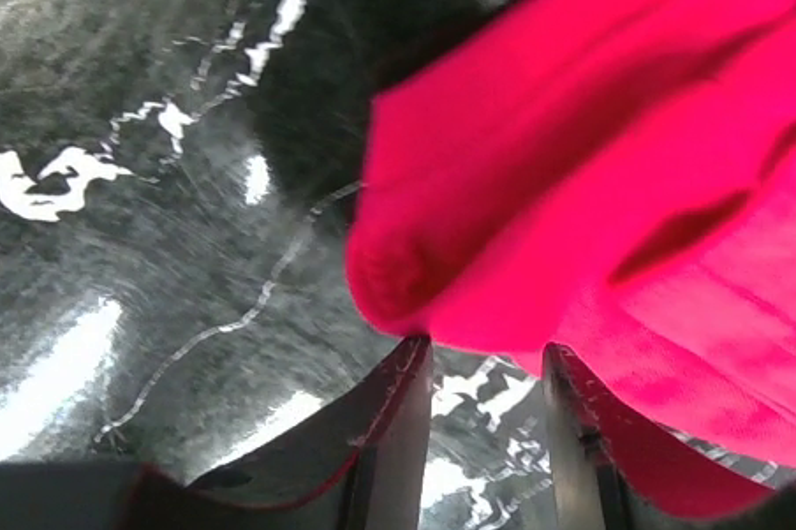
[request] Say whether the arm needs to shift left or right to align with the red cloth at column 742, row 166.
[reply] right
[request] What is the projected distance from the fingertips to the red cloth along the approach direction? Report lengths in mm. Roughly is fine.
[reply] approx. 28 mm
